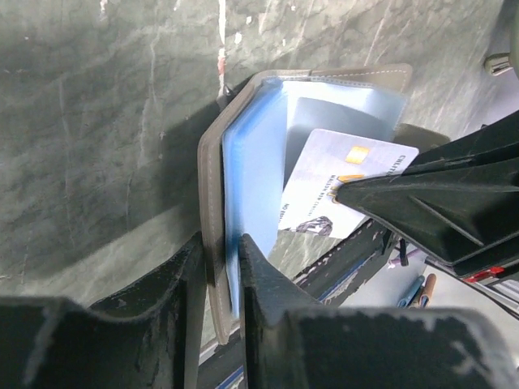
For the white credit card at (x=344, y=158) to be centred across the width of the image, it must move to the left.
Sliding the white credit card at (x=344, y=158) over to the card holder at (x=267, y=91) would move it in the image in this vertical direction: up.
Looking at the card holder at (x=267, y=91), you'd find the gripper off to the left in this shot.
